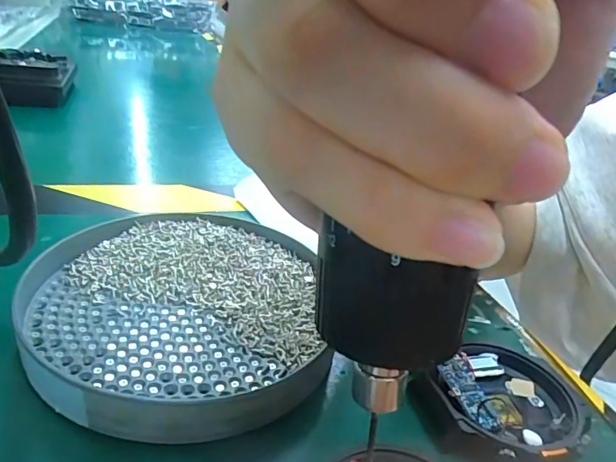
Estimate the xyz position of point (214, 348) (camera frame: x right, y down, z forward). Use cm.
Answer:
(-3.2, 4.1, 16.2)

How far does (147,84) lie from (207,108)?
0.147 metres

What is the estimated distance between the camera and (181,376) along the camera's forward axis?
148 millimetres

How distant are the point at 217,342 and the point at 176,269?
4.2cm

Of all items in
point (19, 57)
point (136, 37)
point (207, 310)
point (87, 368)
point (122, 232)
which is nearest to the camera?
point (87, 368)

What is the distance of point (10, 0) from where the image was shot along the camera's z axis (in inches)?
15.64

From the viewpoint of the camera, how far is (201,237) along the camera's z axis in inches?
8.25

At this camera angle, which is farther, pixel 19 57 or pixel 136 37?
pixel 136 37

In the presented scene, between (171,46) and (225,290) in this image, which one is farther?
(171,46)

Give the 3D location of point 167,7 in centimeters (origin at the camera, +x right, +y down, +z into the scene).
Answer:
(-28.9, -45.6, 97.6)

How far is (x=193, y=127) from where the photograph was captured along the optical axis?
3.833ft

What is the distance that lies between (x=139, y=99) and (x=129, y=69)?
2.88 inches

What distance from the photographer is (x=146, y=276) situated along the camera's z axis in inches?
7.35

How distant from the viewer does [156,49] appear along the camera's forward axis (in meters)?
1.007

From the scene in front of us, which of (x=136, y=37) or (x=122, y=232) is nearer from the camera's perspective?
(x=122, y=232)

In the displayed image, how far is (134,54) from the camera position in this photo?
100.5cm

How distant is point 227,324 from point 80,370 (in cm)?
5.1

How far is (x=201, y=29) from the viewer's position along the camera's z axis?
101.5cm

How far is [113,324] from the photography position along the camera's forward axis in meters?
0.165

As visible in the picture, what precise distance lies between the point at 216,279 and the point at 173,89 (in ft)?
3.286

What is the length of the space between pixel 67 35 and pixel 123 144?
27.7 cm

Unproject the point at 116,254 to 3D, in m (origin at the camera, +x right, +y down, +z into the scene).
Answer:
(-0.080, 0.010, 0.194)

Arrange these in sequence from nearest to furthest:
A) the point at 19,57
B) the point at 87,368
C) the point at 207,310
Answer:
the point at 87,368, the point at 207,310, the point at 19,57
